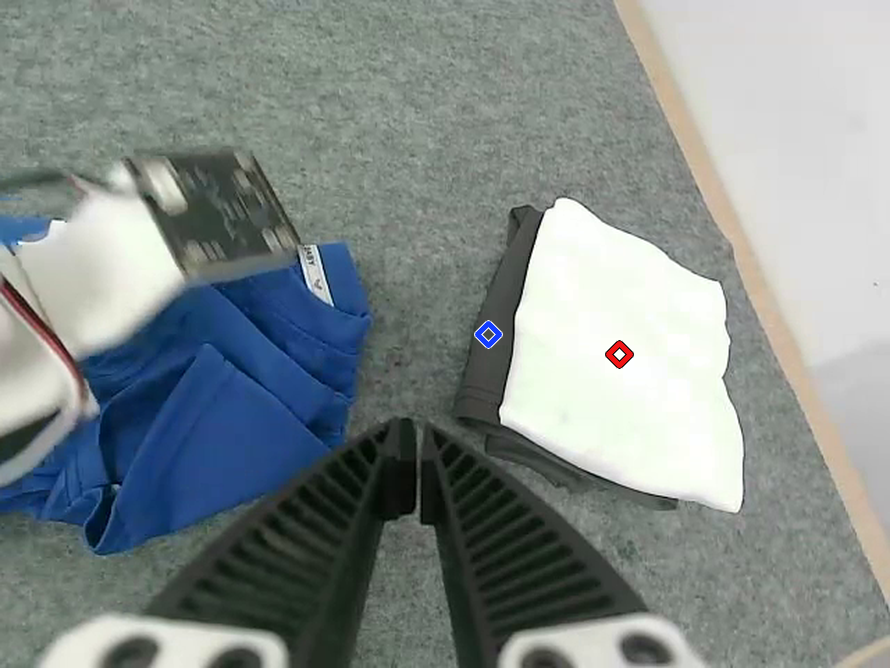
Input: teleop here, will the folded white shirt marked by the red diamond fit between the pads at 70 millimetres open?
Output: no
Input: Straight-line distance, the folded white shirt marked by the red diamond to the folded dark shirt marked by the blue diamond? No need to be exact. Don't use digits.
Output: eighty millimetres
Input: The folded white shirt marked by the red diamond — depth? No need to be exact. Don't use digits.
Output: three hundred seventy-seven millimetres
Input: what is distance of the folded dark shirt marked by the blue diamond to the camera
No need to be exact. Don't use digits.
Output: three hundred seventy-four millimetres
